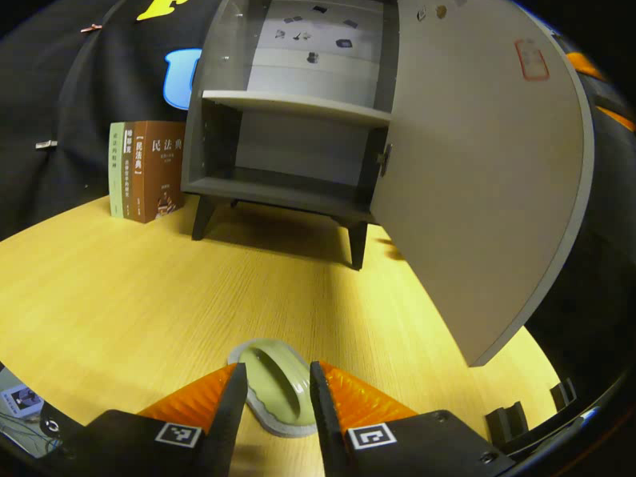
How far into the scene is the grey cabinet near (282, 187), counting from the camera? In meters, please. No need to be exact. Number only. 0.50
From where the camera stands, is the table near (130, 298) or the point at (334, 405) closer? point at (334, 405)
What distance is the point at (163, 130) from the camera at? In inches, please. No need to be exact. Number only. 18
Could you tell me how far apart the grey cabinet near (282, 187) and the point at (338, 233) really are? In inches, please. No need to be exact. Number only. 9
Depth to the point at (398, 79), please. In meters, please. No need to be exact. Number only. 0.34
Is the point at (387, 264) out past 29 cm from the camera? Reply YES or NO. YES
